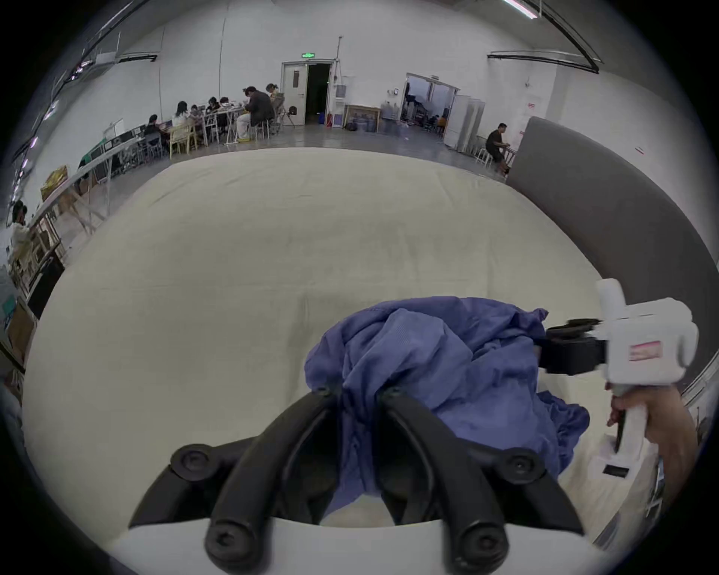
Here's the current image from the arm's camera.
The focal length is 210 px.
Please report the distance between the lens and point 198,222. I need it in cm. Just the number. 36.0
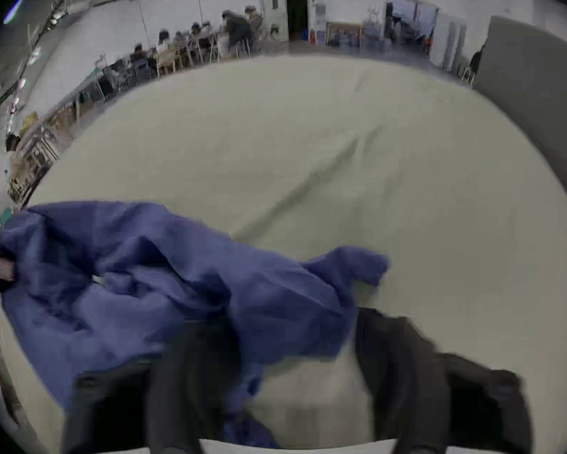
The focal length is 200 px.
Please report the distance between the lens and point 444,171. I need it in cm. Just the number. 19.5
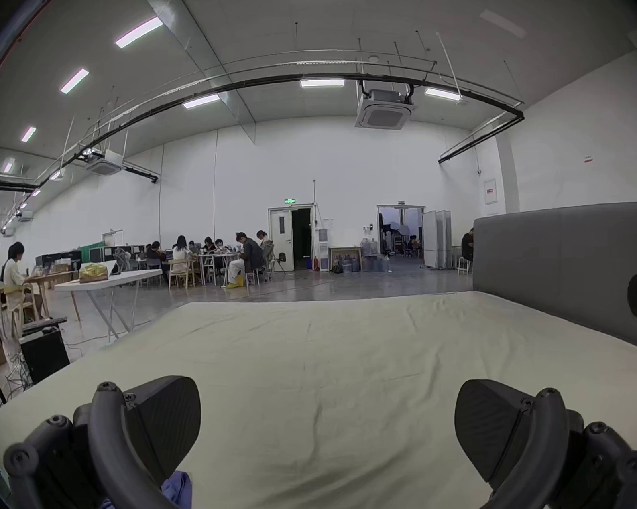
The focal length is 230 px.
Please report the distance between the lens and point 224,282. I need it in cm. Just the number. 486.8
